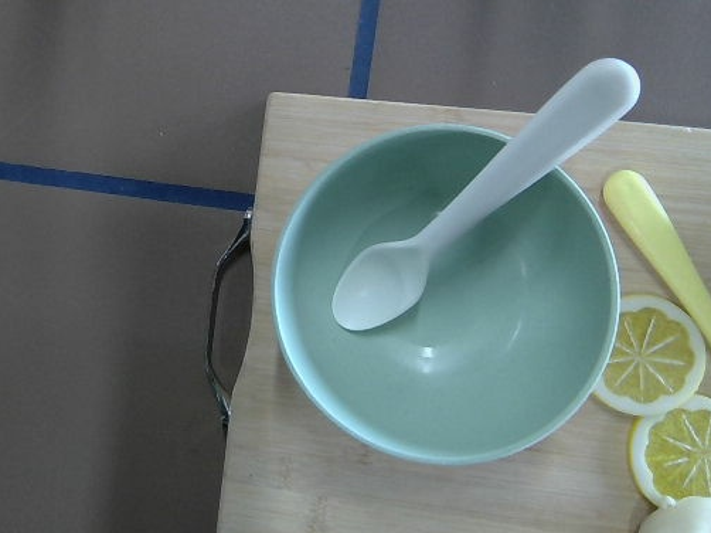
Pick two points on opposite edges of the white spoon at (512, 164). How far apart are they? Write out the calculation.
Actual size ≈ 16.0 cm
Edges: (338, 323), (625, 63)
Size in pixels = sqrt((625 - 338)^2 + (323 - 63)^2) = 387 px
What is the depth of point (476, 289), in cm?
30.7
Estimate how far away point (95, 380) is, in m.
0.365
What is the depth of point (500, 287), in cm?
30.1
